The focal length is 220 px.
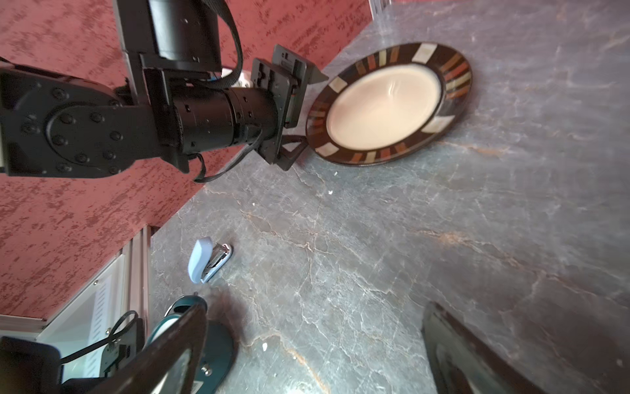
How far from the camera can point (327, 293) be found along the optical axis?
23.2 cm

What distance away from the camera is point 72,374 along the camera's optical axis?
13.68 inches

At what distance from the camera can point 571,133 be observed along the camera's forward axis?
20.4cm

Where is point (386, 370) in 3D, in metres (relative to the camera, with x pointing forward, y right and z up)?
(0.178, 0.061, -0.135)

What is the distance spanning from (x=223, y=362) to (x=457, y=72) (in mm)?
406

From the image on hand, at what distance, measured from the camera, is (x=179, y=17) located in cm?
16.1

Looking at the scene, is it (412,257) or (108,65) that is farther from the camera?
(108,65)

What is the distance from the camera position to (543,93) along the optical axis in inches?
9.23

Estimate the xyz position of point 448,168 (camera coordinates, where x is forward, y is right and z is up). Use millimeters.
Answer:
(240, 149, 23)

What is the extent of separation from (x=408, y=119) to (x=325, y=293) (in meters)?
0.22

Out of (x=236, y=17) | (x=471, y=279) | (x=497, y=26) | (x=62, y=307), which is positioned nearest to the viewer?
(x=471, y=279)

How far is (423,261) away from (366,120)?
0.626ft

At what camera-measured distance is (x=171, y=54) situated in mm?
167

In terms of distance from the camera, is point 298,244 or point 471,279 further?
point 298,244

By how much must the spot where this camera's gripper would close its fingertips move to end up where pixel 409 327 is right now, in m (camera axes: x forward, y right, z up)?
(0.092, 0.083, -0.056)

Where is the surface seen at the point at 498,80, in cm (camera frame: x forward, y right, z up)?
(26.6, 22.6, 12.5)

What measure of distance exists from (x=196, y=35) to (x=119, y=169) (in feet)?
0.36

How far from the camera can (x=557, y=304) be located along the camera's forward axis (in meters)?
0.15

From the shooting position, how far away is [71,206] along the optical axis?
40.7cm

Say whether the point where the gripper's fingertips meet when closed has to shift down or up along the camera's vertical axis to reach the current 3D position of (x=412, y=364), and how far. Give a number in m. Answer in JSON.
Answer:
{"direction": "down", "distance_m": 0.076}

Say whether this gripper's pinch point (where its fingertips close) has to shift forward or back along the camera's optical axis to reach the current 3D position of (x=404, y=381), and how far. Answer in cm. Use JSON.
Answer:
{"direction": "forward", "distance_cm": 7.6}

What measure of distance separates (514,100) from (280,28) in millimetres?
417

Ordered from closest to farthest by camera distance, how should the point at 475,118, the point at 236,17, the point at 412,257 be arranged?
the point at 412,257
the point at 475,118
the point at 236,17

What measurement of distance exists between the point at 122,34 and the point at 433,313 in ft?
0.78

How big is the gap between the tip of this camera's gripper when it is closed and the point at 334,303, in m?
0.14

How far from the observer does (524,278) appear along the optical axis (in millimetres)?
169
